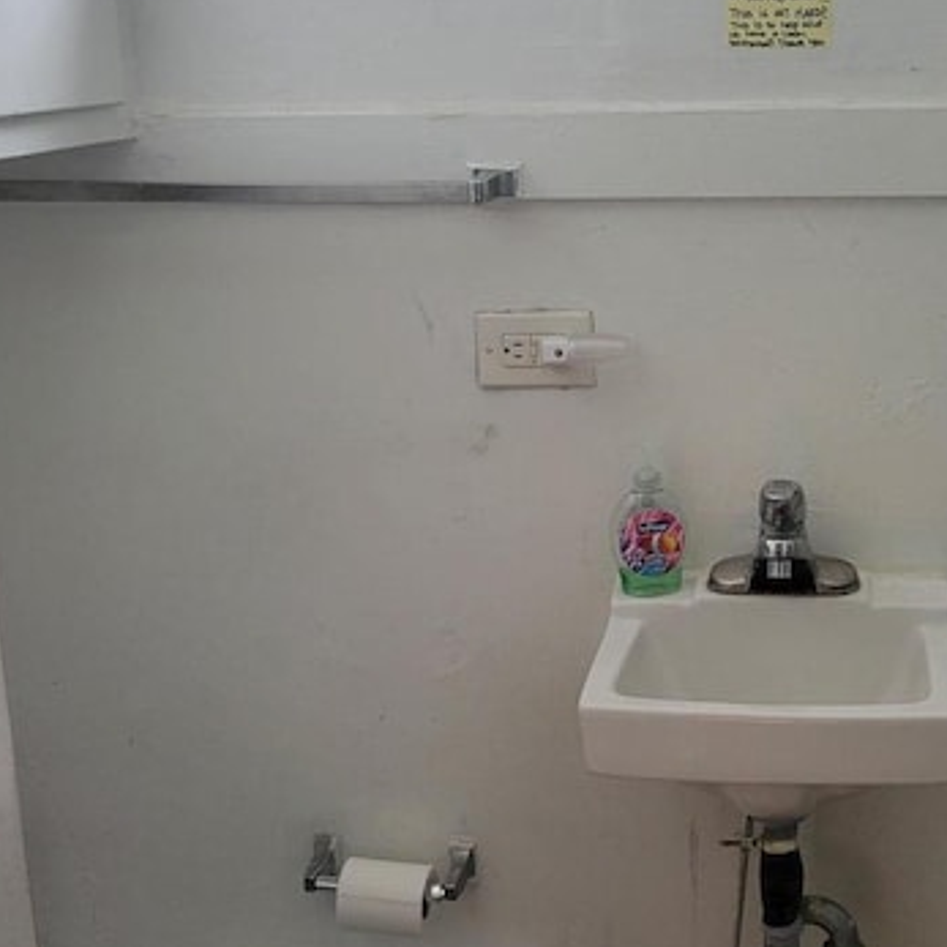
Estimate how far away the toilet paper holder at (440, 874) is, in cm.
202.5
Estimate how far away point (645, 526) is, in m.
1.84
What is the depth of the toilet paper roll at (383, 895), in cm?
197.1
